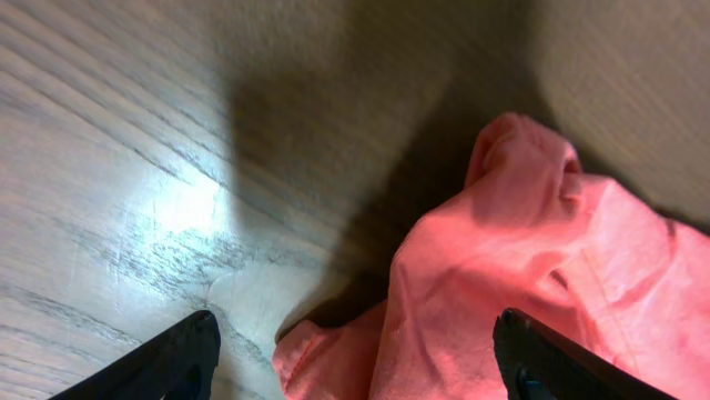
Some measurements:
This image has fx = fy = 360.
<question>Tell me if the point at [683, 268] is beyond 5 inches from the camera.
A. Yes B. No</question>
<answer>A</answer>
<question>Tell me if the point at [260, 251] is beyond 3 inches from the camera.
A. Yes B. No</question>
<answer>A</answer>
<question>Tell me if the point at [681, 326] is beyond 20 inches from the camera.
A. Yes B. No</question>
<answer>B</answer>
